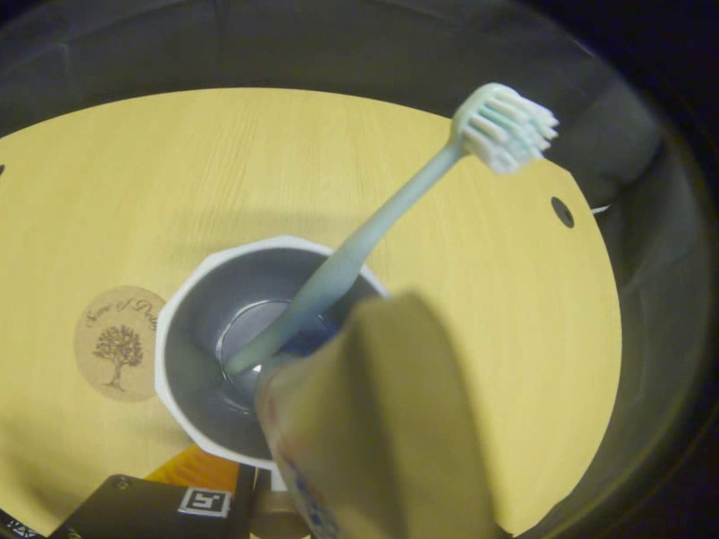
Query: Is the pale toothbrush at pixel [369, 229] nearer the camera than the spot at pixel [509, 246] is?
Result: Yes
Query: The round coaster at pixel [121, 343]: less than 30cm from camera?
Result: Yes
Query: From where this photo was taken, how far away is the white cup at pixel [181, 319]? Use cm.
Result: 7.4cm
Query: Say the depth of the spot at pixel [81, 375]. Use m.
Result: 0.118m
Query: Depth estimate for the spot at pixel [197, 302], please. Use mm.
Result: 82mm
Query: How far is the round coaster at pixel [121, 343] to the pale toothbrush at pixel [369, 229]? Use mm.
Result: 184mm
